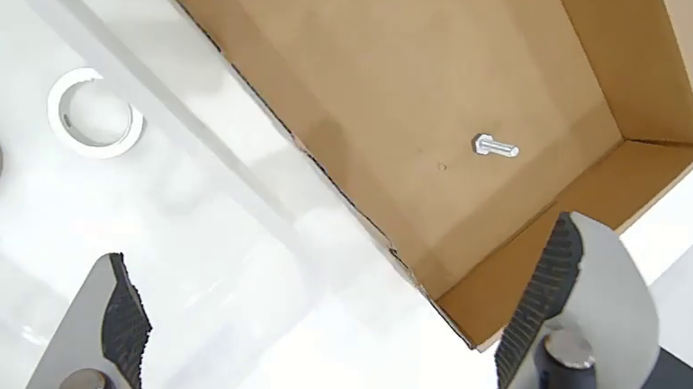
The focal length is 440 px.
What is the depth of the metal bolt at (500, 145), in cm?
30.9
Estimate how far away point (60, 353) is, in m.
0.090
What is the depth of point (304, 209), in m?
0.300
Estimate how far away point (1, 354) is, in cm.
28.1
